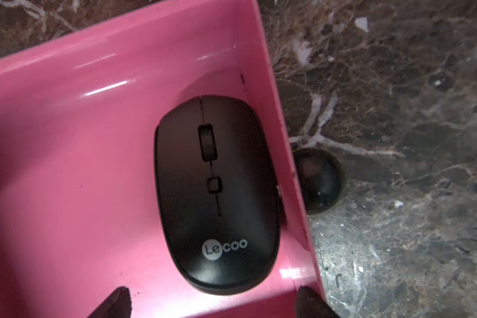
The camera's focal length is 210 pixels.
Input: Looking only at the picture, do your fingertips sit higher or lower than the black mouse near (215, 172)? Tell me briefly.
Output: The fingertips are lower in the picture.
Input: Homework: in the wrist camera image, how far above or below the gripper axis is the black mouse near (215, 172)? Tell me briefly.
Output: Just 45 mm up.
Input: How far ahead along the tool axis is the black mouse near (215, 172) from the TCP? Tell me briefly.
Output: Close to 26 mm.
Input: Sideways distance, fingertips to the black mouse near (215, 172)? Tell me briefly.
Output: Just about 1 mm right.
